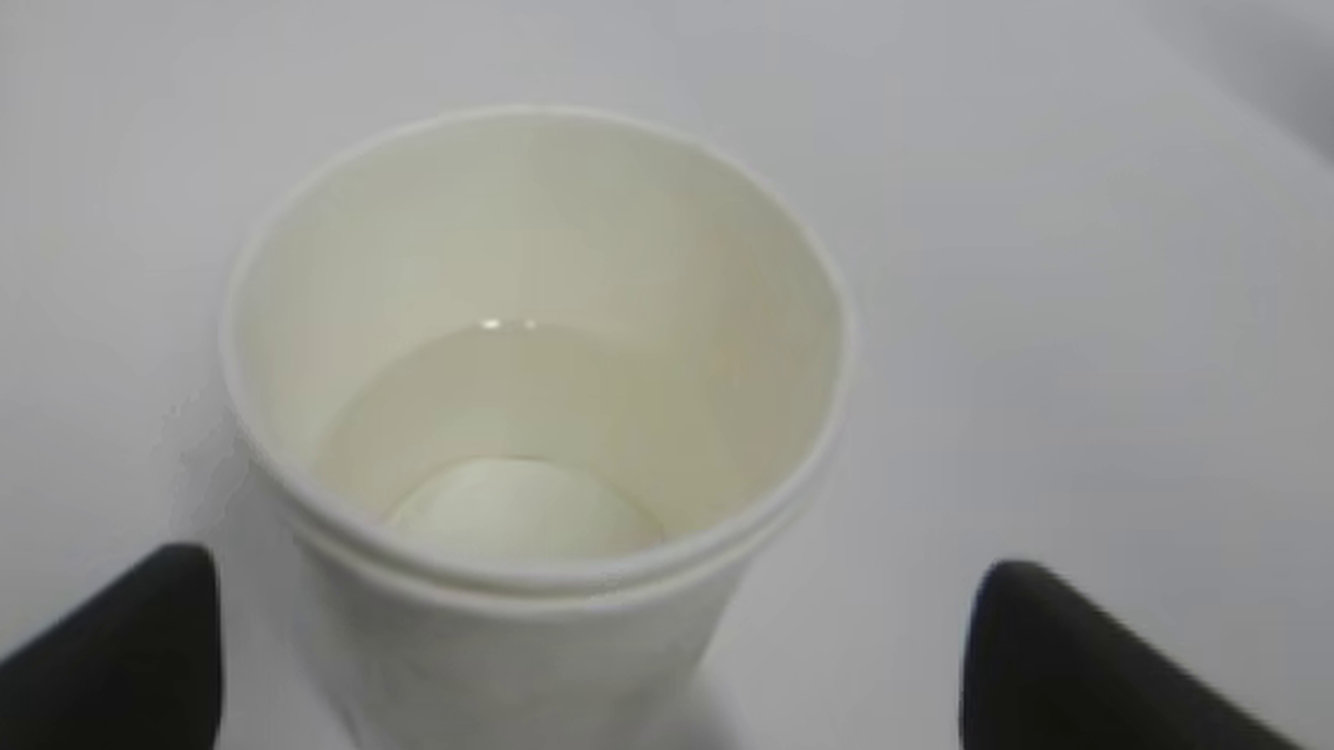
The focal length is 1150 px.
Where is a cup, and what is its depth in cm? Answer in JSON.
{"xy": [540, 446], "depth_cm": 19.9}
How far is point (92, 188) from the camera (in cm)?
26.3
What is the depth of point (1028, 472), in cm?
22.3
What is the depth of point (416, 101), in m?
0.300
